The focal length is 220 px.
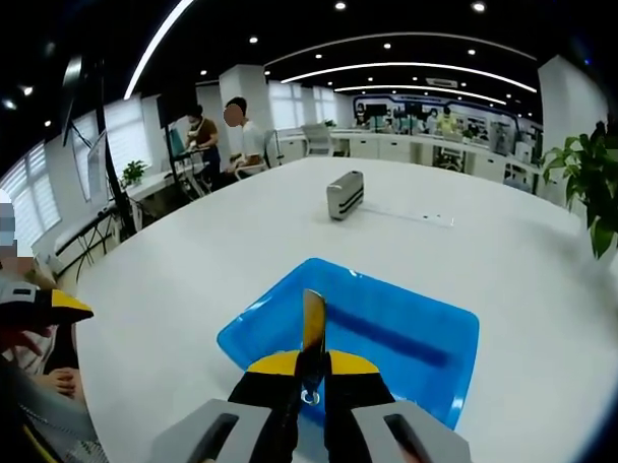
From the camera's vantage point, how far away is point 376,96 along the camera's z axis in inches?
205.79

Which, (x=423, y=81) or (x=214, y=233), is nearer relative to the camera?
(x=214, y=233)

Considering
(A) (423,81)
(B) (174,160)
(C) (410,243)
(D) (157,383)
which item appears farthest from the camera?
(A) (423,81)

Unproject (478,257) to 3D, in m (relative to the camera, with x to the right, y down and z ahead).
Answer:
(0.259, 0.035, 0.252)

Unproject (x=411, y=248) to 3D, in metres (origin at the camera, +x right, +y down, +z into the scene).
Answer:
(0.153, 0.023, 0.295)

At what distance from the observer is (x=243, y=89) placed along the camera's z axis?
3.055m

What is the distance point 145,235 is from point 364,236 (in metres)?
0.556

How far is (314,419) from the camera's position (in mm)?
113

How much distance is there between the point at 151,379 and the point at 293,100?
6.041 metres

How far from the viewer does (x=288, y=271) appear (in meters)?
0.280

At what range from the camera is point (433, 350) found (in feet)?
0.471

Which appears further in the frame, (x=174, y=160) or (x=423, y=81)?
(x=423, y=81)

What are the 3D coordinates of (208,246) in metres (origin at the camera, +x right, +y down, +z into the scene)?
(-0.185, 0.025, 0.367)

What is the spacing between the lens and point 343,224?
0.380 m

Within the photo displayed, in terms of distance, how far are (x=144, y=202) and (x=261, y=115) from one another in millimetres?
2666

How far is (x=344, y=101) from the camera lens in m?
5.556

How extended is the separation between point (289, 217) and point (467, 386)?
399 mm

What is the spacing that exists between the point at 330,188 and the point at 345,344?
269 mm

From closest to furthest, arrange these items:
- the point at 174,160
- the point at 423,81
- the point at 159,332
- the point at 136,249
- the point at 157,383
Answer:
1. the point at 157,383
2. the point at 159,332
3. the point at 136,249
4. the point at 174,160
5. the point at 423,81

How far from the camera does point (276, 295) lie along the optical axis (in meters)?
0.176

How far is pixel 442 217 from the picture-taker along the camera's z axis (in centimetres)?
37.3

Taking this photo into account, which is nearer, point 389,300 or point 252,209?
point 389,300

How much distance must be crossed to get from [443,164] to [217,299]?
509.4cm
